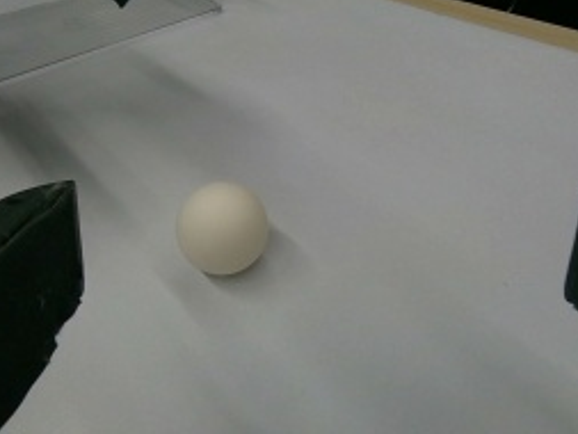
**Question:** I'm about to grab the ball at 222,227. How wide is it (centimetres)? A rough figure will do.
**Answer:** About 4 centimetres.

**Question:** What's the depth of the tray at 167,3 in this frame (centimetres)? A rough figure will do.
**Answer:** Its depth is about 49 centimetres.

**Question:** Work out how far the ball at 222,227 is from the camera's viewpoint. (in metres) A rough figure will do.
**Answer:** 0.20 metres from the camera.

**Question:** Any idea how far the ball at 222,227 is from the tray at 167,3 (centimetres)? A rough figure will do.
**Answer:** roughly 36 centimetres

